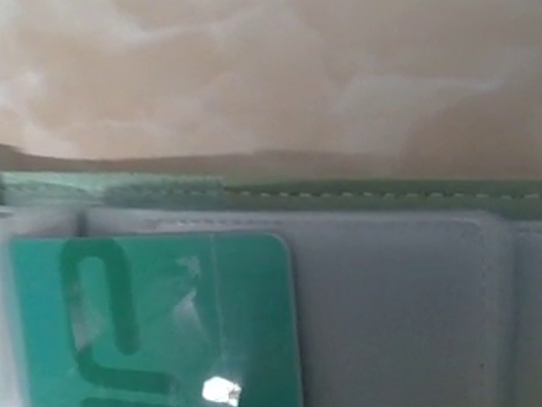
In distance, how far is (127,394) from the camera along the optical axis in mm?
109

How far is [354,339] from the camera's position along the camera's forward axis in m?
0.098

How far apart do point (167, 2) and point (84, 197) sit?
3.5cm

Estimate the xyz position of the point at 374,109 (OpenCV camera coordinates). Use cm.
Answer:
(1.5, -1.3, 9.6)

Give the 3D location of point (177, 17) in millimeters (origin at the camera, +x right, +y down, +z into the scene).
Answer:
(-14, -28, 105)

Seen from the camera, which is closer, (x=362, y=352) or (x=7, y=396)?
(x=362, y=352)

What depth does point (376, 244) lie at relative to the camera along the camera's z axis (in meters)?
0.097

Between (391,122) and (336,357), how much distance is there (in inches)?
1.41

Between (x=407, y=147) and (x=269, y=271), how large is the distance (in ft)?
0.088

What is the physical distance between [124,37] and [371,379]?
0.067 meters

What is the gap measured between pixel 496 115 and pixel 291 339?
0.043 meters

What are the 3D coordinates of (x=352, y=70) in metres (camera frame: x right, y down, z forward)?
(0.012, -0.019, 0.096)

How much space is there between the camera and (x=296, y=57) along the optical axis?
0.099m

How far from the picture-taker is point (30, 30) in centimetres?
11.5

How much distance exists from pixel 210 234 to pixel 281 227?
0.035 feet

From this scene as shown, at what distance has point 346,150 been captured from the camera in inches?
3.84

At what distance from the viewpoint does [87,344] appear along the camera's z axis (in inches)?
4.37

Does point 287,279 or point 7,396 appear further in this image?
point 7,396

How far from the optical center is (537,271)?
0.293 ft

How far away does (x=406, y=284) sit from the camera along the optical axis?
0.096 meters
